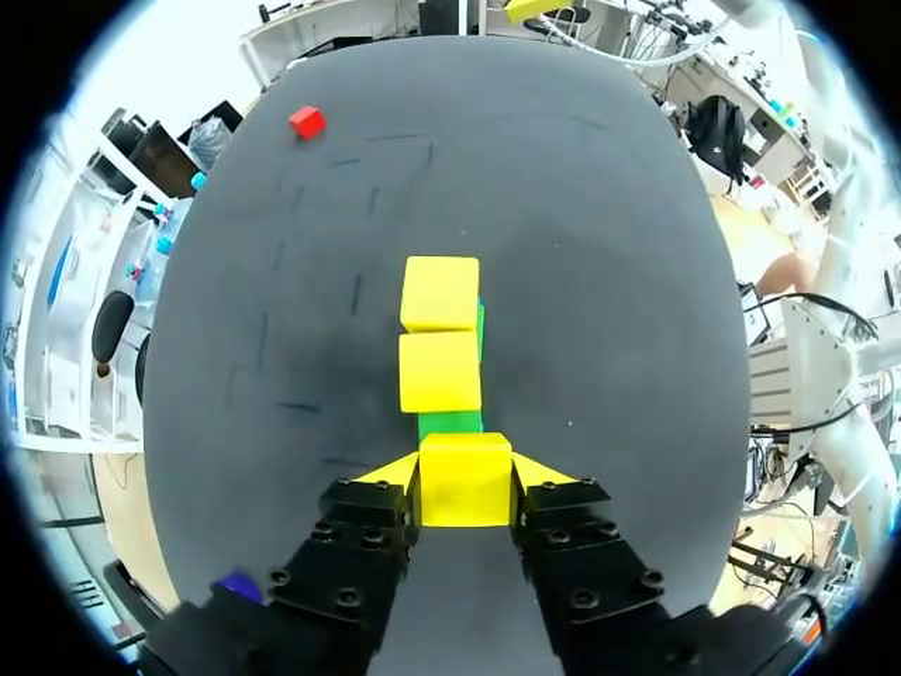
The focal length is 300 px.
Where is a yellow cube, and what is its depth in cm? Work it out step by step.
Location: (439, 302)
Edge pixels: (403, 294), (477, 294)
Size in the image = 477 - 403 = 74 px
True size: about 3.0 cm
Depth = focal length * true size / size in the image = 300 * 3.0 / 74 = 12.2 cm
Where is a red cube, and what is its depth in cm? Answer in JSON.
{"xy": [307, 120], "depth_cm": 23.1}
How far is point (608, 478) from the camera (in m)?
0.185
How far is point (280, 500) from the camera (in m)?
0.179
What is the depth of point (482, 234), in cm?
22.4
